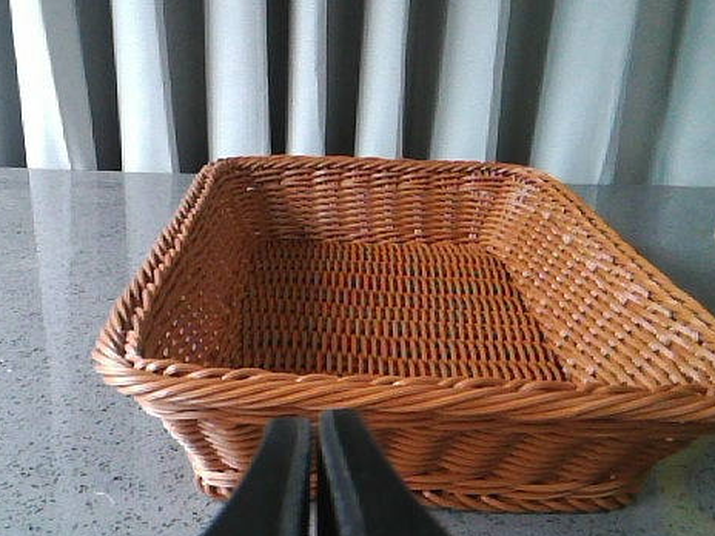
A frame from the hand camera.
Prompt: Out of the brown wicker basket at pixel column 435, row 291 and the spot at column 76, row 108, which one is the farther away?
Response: I'd go with the spot at column 76, row 108.

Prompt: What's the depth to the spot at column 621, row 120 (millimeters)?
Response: Approximately 762 mm.

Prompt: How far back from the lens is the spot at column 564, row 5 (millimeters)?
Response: The camera is 724 mm from the spot at column 564, row 5.

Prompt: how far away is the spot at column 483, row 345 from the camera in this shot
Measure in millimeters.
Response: I'd say 408 mm.

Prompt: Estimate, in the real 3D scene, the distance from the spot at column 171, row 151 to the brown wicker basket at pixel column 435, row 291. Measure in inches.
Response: Estimated: 14.9 in.

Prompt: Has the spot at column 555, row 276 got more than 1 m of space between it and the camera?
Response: no

